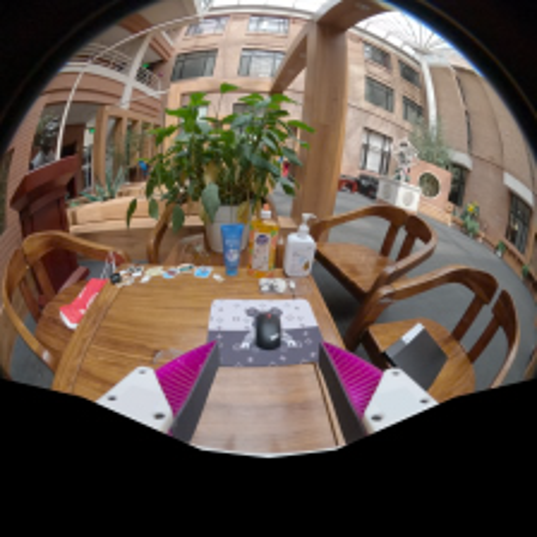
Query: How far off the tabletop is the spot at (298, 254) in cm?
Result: It's 8.2 centimeters up.
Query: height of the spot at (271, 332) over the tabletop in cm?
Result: Its height is 2.7 centimeters.
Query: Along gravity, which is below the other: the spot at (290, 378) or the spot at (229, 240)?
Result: The spot at (290, 378) is lower.
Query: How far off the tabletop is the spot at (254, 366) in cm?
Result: Its height is 0.0 centimeters.
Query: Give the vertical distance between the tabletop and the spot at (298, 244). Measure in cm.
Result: It's 11.5 centimeters up.
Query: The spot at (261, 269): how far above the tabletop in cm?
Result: It's 2.9 centimeters up.
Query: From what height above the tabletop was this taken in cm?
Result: The camera is at 35.8 centimeters.
